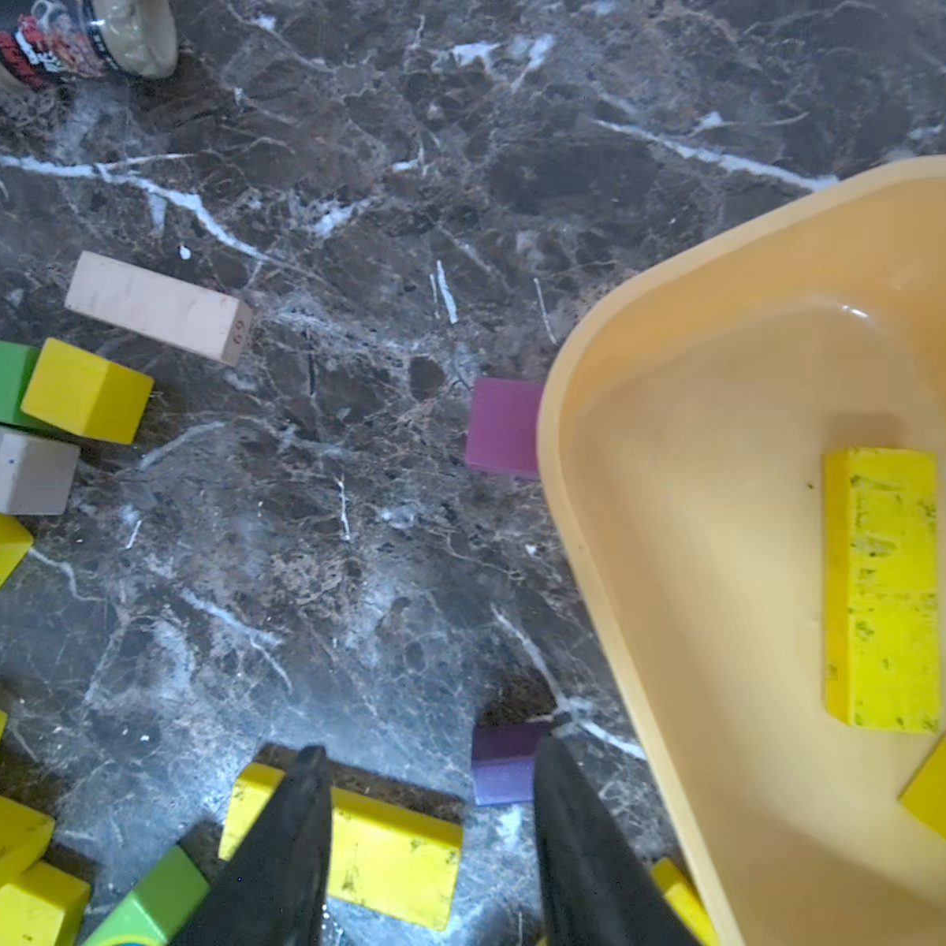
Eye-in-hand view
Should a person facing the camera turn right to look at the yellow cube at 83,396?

Yes.

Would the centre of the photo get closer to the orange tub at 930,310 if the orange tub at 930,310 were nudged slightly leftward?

Yes.

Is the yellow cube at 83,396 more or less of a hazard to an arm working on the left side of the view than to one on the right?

More.

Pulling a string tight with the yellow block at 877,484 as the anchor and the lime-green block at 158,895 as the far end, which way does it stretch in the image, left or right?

Left.

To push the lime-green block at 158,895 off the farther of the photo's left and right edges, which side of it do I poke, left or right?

Left.

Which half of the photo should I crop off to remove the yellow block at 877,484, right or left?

Right.

